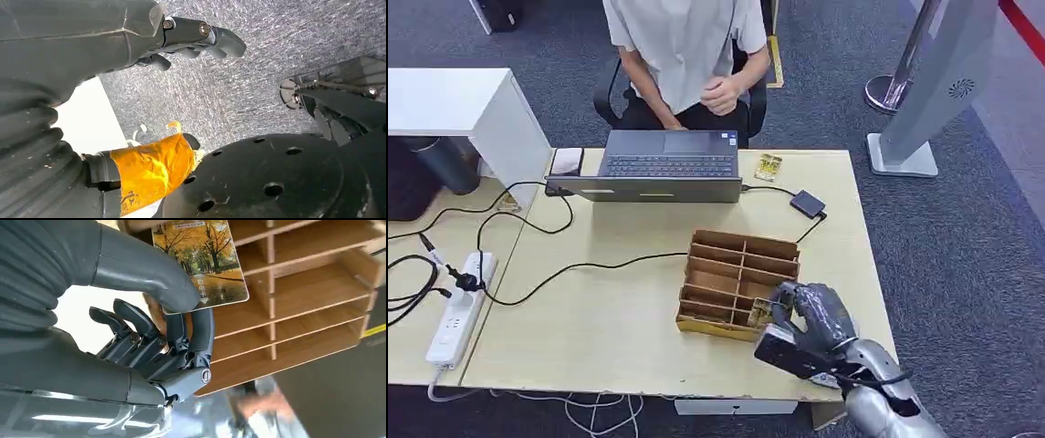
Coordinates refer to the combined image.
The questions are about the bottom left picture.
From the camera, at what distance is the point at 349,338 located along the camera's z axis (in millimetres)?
215

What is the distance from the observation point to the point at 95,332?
282mm

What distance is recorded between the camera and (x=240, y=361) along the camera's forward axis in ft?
0.71
